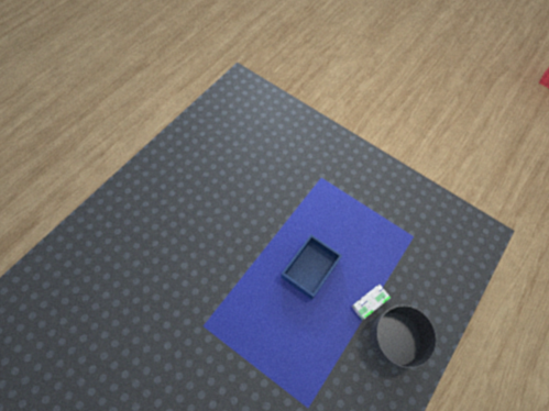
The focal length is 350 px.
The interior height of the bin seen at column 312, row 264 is 0.038 m.
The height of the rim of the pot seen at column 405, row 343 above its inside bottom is 0.074 m.
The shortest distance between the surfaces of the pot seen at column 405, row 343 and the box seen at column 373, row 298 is 0.016 m.
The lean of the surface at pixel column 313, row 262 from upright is 90 degrees.
